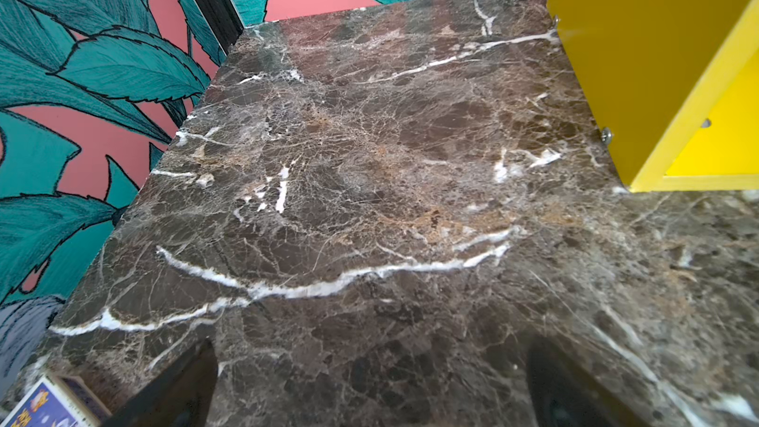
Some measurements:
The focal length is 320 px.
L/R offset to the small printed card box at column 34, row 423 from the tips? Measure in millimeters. Left by 155 millimetres
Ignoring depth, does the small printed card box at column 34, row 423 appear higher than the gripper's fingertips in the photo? No
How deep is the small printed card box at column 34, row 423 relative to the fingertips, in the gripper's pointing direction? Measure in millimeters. 19 millimetres
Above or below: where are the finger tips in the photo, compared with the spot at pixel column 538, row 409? Above
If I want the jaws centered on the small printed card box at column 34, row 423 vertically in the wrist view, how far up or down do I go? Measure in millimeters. Down by 75 millimetres
